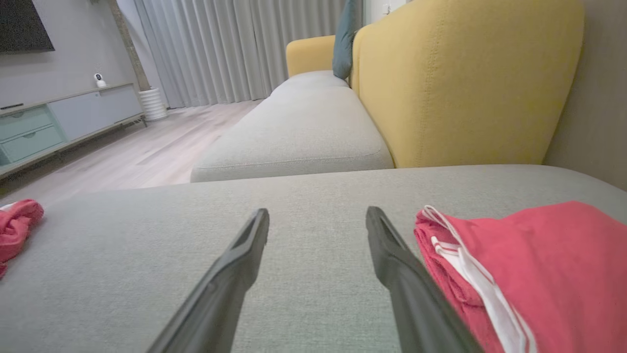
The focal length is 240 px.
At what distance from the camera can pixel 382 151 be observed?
24.71 inches

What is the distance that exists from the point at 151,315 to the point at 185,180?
4.379 feet

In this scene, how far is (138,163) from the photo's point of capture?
5.695 feet

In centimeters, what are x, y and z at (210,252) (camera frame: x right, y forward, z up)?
(-11.7, 27.3, -6.4)

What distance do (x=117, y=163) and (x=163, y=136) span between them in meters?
0.63

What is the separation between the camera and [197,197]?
403mm

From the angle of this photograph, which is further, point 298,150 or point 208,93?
point 208,93

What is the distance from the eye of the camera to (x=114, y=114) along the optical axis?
238.1 cm

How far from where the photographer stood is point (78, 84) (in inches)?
91.46

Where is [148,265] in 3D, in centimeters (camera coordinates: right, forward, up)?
(-18.7, 26.8, -7.8)

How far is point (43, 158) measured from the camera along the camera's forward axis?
78.85 inches

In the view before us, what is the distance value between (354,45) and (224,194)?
156.6cm

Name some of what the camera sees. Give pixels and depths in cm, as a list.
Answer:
- low pale cabinet [59, 123]: 184.8 cm

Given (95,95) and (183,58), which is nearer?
(95,95)

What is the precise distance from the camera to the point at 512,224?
0.787ft

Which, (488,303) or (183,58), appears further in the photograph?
(183,58)

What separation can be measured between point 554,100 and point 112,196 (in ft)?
2.90

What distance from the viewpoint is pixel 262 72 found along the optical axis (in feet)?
11.45
